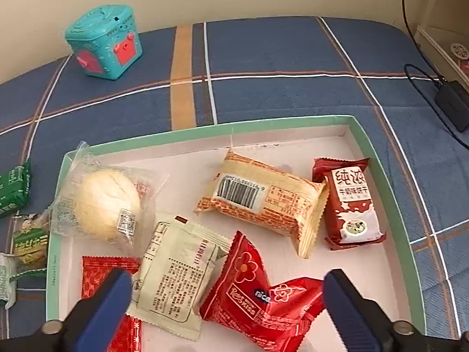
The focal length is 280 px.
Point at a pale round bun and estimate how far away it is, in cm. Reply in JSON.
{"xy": [106, 192], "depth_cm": 20.2}
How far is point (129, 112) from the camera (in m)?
0.295
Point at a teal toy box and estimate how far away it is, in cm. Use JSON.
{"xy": [103, 38], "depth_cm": 27.3}
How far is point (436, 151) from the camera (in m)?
0.259
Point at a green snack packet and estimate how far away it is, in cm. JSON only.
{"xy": [4, 195], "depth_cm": 23.4}
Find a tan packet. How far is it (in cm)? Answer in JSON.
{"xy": [180, 259], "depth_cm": 19.5}
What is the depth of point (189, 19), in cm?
40.4
